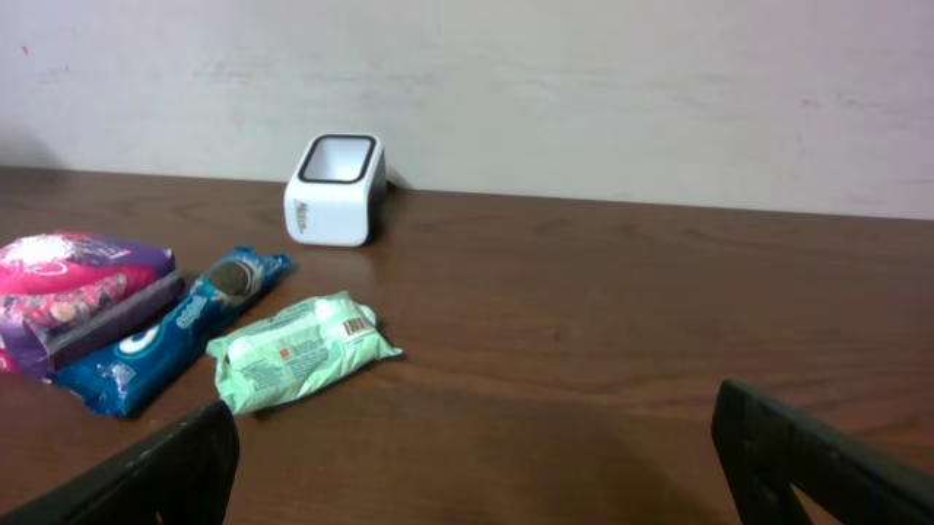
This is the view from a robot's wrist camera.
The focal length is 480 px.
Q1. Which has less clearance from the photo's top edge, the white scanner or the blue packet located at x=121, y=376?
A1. The white scanner.

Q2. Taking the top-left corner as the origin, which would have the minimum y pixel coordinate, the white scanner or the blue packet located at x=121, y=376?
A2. The white scanner.

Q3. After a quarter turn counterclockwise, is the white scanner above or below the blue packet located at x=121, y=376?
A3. Above.

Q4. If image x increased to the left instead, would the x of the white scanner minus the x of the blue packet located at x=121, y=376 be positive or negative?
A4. Negative.

